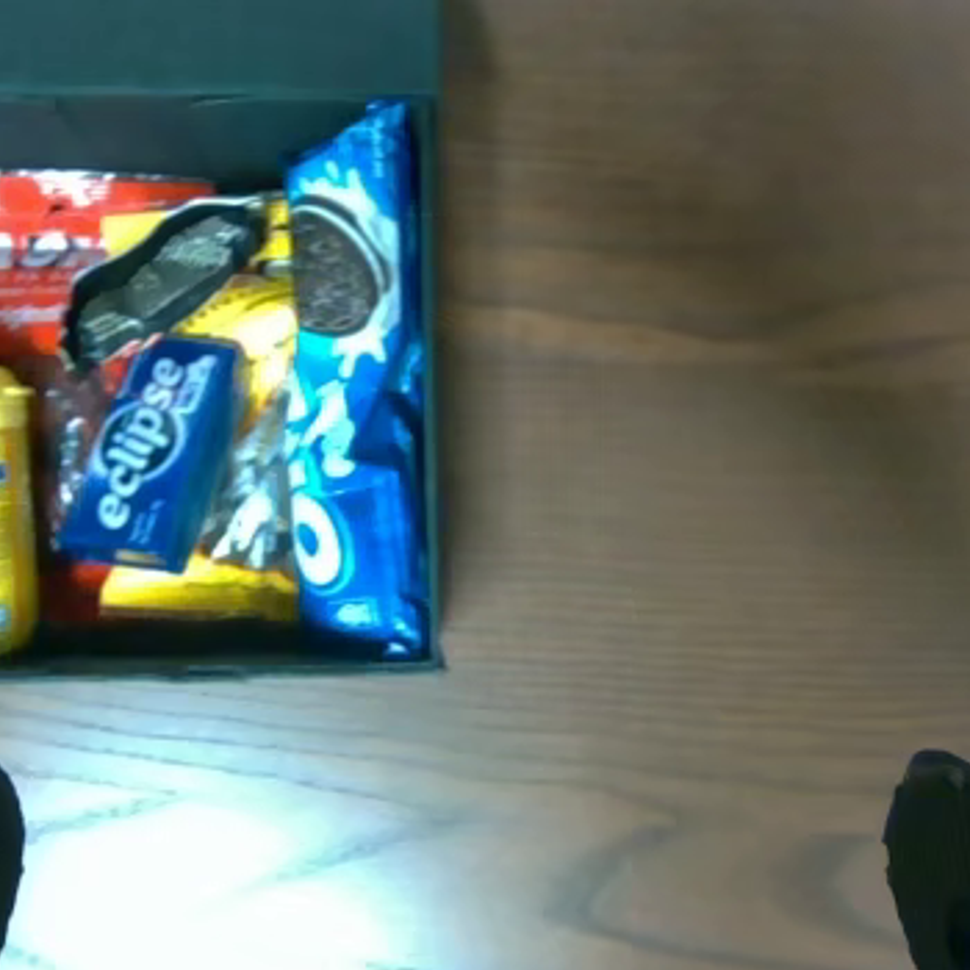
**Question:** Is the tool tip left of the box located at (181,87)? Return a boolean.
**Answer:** False

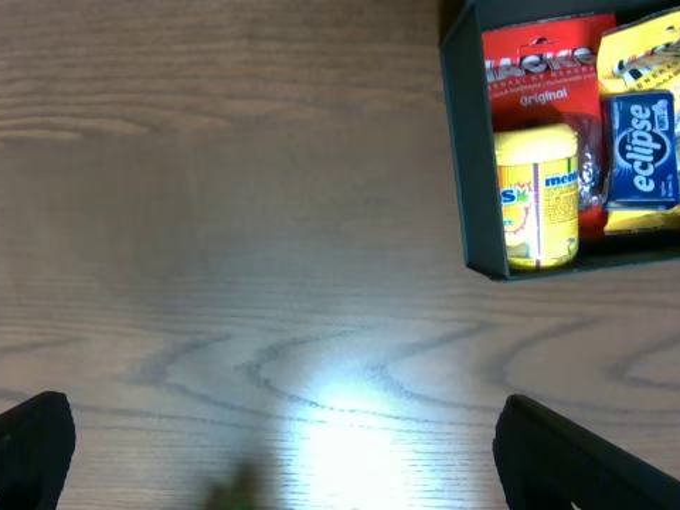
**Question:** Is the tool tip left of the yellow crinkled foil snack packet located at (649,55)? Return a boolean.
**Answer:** True

